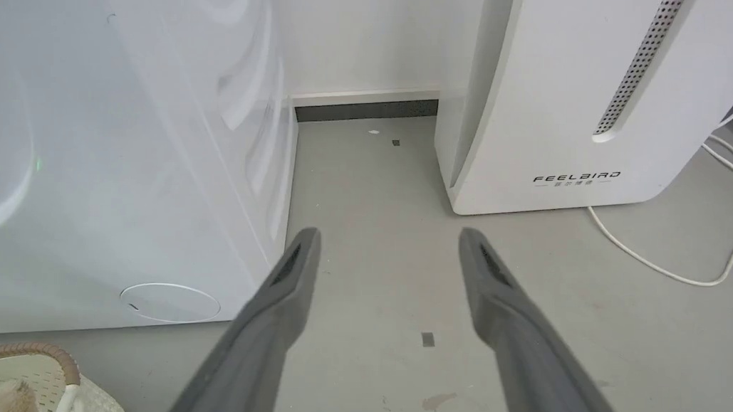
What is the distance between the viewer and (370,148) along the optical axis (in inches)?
30.93

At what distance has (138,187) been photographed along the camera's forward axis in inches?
11.55

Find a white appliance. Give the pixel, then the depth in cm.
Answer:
[569, 94], 42.1 cm

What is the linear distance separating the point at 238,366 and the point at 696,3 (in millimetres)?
512

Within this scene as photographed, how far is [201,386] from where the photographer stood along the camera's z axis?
0.204 ft

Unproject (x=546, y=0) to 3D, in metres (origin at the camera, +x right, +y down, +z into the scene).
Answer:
(0.178, -0.204, 0.339)

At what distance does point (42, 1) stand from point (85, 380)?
34.0 centimetres

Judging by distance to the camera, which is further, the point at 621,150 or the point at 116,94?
the point at 621,150

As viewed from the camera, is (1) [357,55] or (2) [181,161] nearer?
(2) [181,161]

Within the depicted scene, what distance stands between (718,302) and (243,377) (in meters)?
0.711

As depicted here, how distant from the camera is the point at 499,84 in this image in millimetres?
413

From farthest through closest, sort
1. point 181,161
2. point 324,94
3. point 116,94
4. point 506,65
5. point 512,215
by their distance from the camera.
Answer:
point 324,94, point 512,215, point 506,65, point 181,161, point 116,94

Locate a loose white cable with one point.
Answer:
(705, 283)

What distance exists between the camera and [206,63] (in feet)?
1.080

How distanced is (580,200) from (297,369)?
535 millimetres

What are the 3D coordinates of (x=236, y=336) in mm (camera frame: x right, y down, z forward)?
(-27, 27, 73)

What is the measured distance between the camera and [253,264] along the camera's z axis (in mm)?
419

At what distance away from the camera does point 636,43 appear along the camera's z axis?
370 mm

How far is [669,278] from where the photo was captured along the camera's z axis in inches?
20.47
